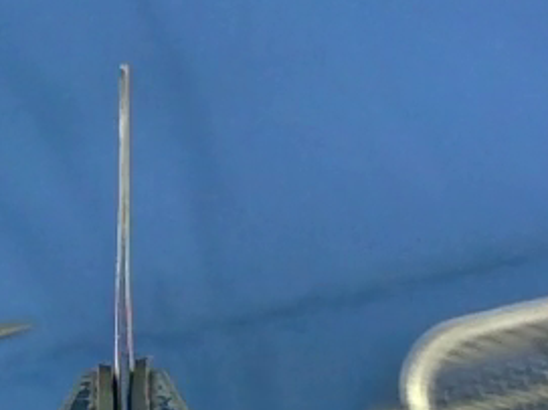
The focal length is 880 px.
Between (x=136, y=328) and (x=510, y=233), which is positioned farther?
(x=510, y=233)

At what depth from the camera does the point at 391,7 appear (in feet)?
1.42

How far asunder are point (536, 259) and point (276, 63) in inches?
5.56

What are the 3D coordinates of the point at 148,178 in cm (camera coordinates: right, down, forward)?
(-5.3, -1.1, 36.1)

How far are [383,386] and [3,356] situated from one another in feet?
0.49

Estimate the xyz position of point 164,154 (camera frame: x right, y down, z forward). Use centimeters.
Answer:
(-4.7, -2.1, 36.8)

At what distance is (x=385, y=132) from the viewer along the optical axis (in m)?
0.40

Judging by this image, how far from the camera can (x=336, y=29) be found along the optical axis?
42.0 cm

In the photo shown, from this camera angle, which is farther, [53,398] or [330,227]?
[330,227]

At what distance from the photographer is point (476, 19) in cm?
44.4

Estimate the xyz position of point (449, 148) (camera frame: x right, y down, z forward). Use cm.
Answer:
(7.5, -2.4, 40.8)

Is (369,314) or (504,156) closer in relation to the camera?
(369,314)

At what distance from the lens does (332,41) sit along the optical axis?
0.42 m

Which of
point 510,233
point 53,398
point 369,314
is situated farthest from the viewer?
point 510,233

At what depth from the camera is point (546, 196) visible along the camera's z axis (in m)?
0.41

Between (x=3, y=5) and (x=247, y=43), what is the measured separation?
4.31 inches

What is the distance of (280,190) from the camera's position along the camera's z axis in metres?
0.38

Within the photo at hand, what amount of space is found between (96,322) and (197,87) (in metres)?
0.12

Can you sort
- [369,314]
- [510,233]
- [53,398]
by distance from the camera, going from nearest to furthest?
[53,398], [369,314], [510,233]

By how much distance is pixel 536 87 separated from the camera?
0.44m

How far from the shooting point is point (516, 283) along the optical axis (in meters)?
0.39

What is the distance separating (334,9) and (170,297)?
0.17 metres
